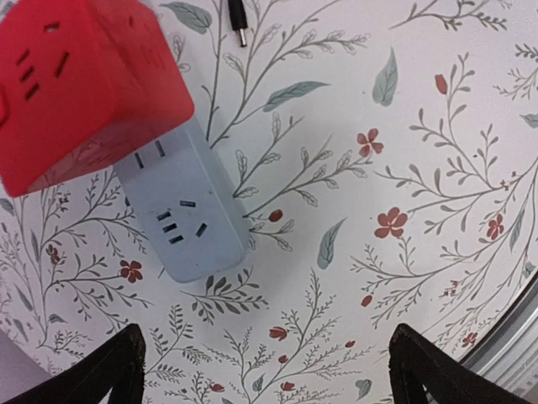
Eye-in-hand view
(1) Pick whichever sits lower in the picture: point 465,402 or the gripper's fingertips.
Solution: point 465,402
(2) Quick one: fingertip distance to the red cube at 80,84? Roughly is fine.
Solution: 0.10 m
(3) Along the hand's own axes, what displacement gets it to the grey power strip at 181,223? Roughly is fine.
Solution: left by 0.04 m, then up by 0.02 m, then forward by 0.05 m
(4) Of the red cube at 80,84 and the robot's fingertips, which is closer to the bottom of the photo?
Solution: the robot's fingertips
